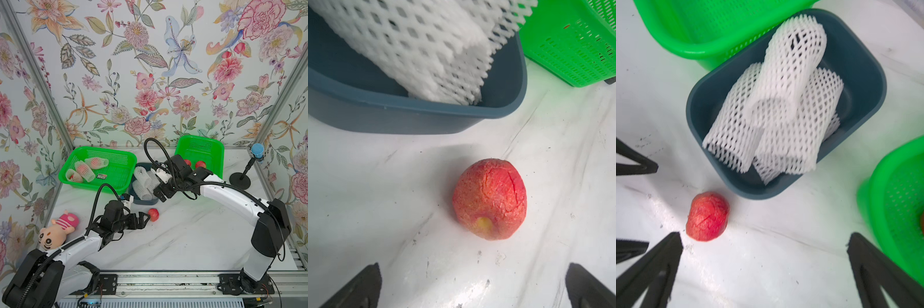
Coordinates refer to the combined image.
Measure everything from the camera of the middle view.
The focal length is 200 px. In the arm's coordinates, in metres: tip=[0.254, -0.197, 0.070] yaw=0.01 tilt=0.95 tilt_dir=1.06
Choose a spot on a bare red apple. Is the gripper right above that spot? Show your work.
Bare red apple: pixel (488, 199)
Spot straight below the gripper: (427, 262)
Error right in the image ≈ 0.014 m
Error up in the image ≈ 0.037 m
Image right, in the arm's axes = (cos(yaw), sin(yaw)) = (cos(0.01), sin(0.01)) = (1.000, 0.010)
Image up, in the arm's axes = (-sin(yaw), cos(yaw)) = (-0.010, 1.000)
Move = error right × image right + error up × image up = 0.014 × (1.000, 0.010) + 0.037 × (-0.010, 1.000) = (0.014, 0.037) m
Goal = tip + move = (0.254, -0.197) + (0.014, 0.037) = (0.268, -0.160) m
Distance to move = √(0.014² + 0.037²) = 0.040 m
Lined up (within 0.02 m)? 0.040 ≥ 0.02, so no
